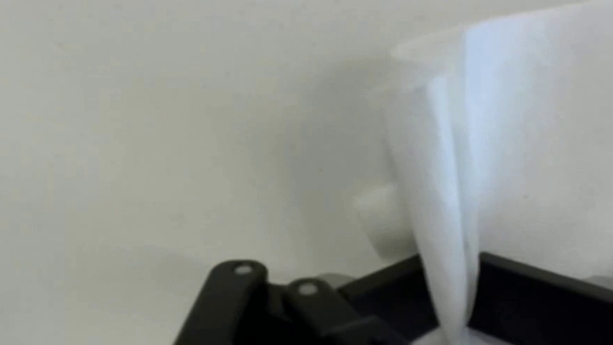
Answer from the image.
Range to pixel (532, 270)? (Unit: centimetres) 12.4 centimetres.
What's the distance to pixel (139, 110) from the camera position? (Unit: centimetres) 15.6 centimetres.
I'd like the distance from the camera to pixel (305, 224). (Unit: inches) 5.9 inches.
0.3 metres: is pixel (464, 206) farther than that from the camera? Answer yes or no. No.
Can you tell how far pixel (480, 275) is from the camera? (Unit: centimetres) 13.4 centimetres.
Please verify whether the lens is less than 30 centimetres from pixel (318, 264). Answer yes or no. Yes.
